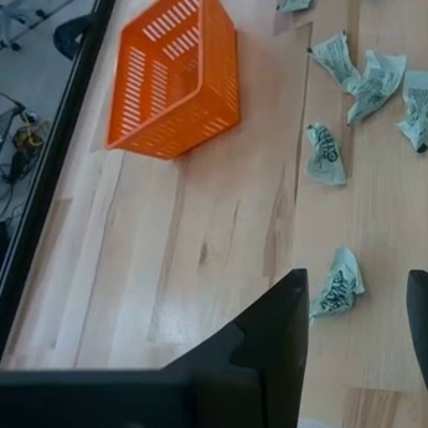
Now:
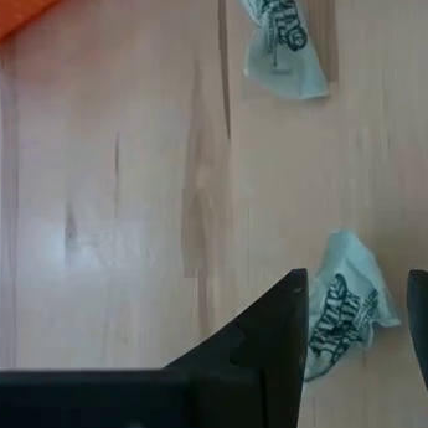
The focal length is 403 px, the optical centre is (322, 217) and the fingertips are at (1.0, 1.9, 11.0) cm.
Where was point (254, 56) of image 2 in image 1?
[310, 163]
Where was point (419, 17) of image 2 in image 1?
[391, 148]
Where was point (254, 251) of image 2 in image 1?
[300, 261]
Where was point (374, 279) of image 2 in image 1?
[355, 271]
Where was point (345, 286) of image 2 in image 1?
[342, 276]
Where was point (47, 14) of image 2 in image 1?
[211, 140]
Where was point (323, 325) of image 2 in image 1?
[329, 296]
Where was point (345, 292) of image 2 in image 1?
[342, 279]
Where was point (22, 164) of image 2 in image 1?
[182, 218]
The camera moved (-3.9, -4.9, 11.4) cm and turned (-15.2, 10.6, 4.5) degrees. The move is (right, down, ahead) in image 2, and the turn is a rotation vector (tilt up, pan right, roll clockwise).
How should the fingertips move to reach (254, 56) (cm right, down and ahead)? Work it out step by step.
Same point in image 1: (310, 163)
Lens distortion: small
With the camera's turn undone = (310, 163) rotated by (15.2, -10.6, -4.5) degrees = (221, 49)
Disparity in x = 221 - 254 = -33 px
Pixels from centre = 221 - 322 = -101 px
Depth = (focal length × move right - pixels from centre × move ahead) / disparity = (403 × (-3.9) - (-101) × 11.4) / (-33) = (-1571.7 - (-1151.4)) / (-33) = -420.3 / (-33) = 12.7 cm
Right of the camera = (x - centre x) × depth / focal length = (254 - 322) × 12.7 / 403 = -2.1 cm
Down from the camera = (y - centre y) × depth / focal length = (56 - 217) × 12.7 / 403 = -5.1 cm
Offset = (right, down, depth) - fingertips = (-2.1, -5.1, 12.7) - (1.0, 1.9, 11.0) = (-3.1, -7.0, 1.7) cm
Is that point where the fingertips would close? no
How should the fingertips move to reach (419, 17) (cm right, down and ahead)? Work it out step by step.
Same point in image 1: (391, 148)
Lens distortion: small
With the camera's turn undone = (391, 148) rotated by (15.2, -10.6, -4.5) degrees = (308, 29)
Disparity in x = 308 - 419 = -111 px
Pixels from centre = 308 - 322 = -14 px
Depth = (focal length × move right - pixels from centre × move ahead) / disparity = (403 × (-3.9) - (-14) × 11.4) / (-111) = (-1571.7 - (-159.6)) / (-111) = -1412.1 / (-111) = 12.7 cm
Right of the camera = (x - centre x) × depth / focal length = (419 - 322) × 12.7 / 403 = 3.1 cm
Down from the camera = (y - centre y) × depth / focal length = (17 - 217) × 12.7 / 403 = -6.3 cm
Offset = (right, down, depth) - fingertips = (3.1, -6.3, 12.7) - (1.0, 1.9, 11.0) = (2.1, -8.2, 1.7) cm
Is that point where the fingertips would close? no
